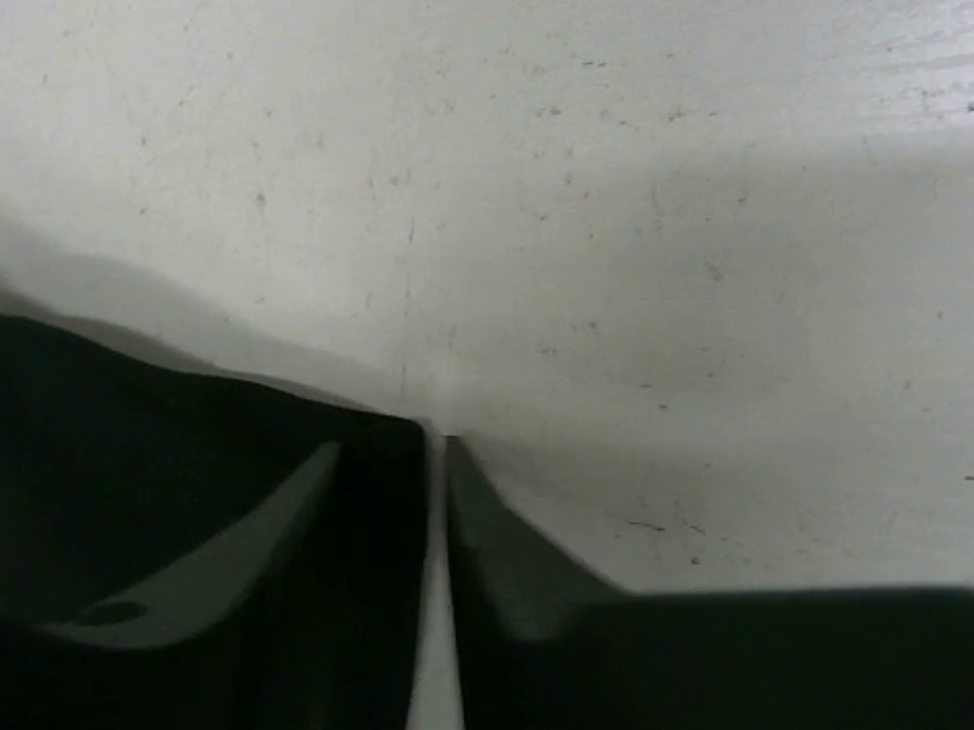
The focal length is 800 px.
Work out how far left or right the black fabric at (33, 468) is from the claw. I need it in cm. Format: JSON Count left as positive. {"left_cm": 9.4}
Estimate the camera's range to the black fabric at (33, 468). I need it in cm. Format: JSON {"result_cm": 20.2}
